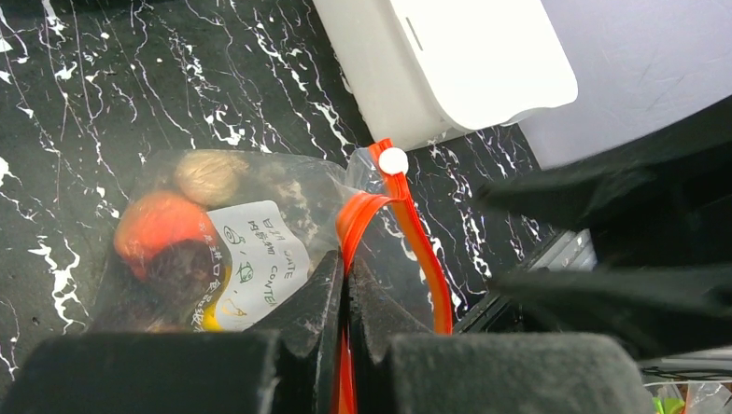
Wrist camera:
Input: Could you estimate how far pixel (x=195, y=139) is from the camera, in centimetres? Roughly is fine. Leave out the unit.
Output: 39
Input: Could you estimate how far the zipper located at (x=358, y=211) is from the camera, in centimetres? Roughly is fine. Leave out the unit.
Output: 15
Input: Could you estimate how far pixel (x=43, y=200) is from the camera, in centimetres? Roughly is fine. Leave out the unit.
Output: 30
